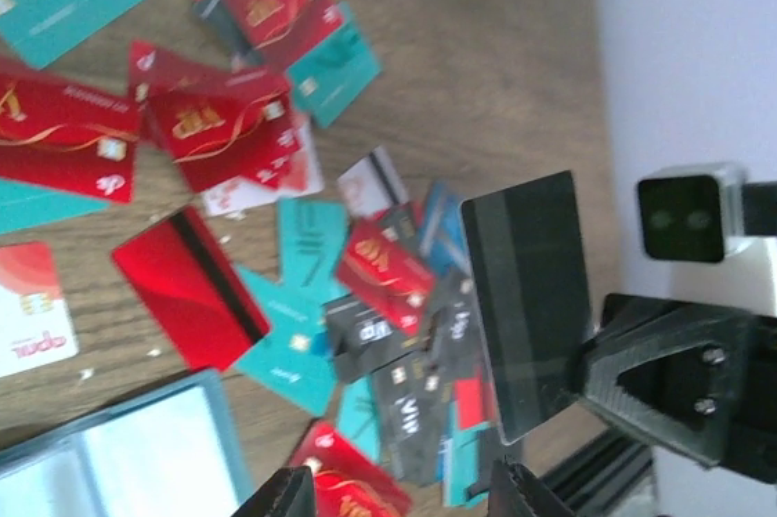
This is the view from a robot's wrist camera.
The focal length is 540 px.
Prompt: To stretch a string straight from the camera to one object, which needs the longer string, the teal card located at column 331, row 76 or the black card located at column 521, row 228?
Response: the teal card

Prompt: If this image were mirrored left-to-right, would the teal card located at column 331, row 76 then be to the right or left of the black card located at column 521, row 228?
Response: right

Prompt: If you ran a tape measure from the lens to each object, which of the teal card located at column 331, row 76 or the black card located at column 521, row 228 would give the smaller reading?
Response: the black card

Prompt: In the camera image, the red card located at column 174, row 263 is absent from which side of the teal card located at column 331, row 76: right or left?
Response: right

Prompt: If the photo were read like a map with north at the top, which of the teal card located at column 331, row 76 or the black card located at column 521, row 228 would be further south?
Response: the black card

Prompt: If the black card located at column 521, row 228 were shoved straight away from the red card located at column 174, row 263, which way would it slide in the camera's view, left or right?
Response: right

